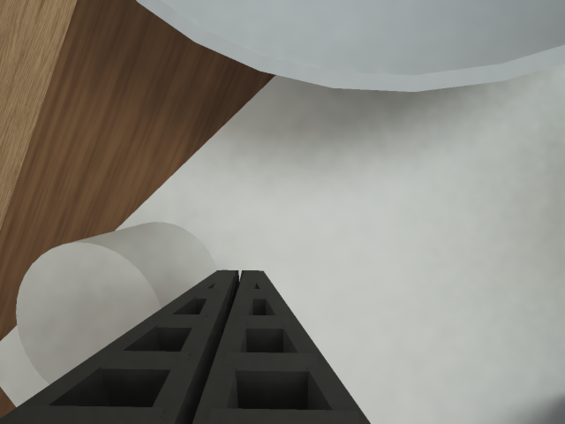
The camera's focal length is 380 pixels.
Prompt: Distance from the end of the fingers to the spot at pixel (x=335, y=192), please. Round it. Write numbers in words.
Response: six centimetres

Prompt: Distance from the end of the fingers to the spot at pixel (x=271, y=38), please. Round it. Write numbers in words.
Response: six centimetres

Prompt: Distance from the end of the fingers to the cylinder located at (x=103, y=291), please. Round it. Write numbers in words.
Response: four centimetres

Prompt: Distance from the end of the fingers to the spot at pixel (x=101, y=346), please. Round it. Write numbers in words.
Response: five centimetres

